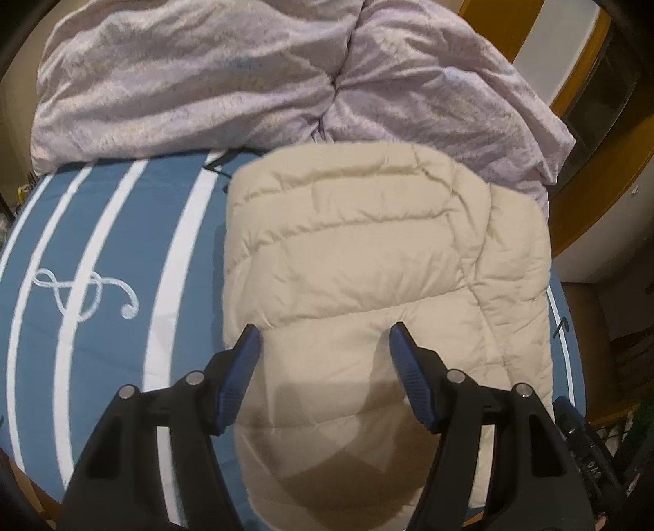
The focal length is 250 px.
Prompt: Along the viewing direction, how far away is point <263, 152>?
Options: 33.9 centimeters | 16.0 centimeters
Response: 33.9 centimeters

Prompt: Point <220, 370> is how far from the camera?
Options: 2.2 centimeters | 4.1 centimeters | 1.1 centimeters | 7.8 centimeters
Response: 7.8 centimeters

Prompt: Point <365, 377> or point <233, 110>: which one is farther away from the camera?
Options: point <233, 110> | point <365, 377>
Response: point <233, 110>

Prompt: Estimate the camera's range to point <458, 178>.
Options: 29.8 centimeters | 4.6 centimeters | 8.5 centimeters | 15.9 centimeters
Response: 15.9 centimeters

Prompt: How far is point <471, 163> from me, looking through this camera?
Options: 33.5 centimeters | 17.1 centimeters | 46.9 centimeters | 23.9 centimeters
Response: 33.5 centimeters

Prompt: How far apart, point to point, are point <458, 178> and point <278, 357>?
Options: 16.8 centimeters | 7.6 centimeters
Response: 16.8 centimeters

